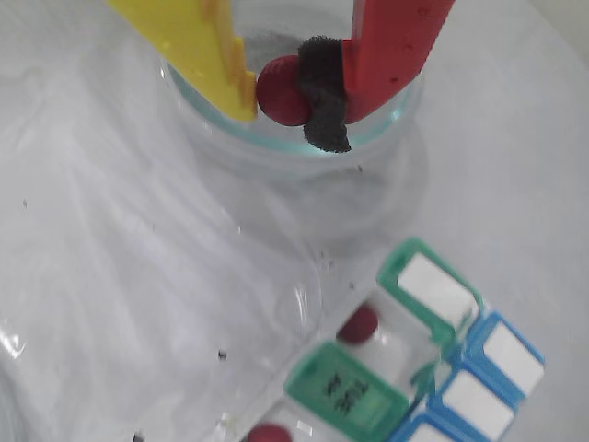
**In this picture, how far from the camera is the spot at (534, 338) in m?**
About 0.154 m.

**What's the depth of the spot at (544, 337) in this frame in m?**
About 0.152 m.

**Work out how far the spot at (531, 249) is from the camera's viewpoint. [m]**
About 0.155 m.

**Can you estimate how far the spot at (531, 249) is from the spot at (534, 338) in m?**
About 0.062 m.

